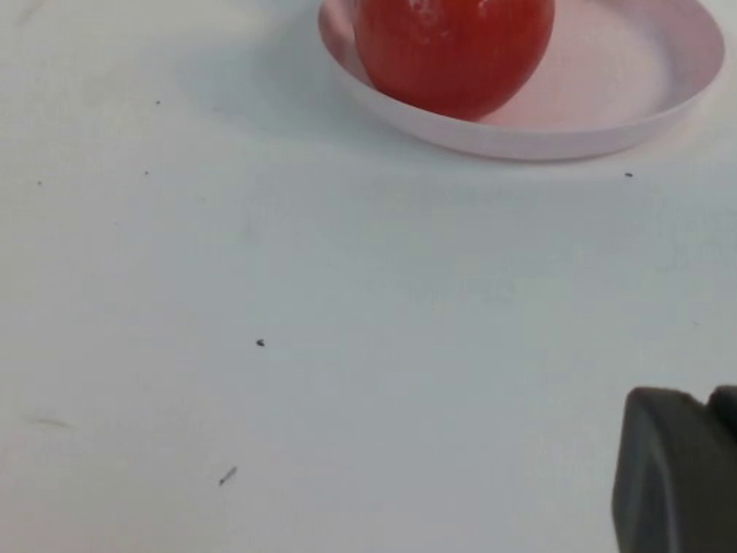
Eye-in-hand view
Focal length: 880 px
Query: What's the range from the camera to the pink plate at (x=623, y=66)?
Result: 41.3cm
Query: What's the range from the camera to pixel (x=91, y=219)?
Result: 33.2cm
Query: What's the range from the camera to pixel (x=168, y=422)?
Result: 26.2cm
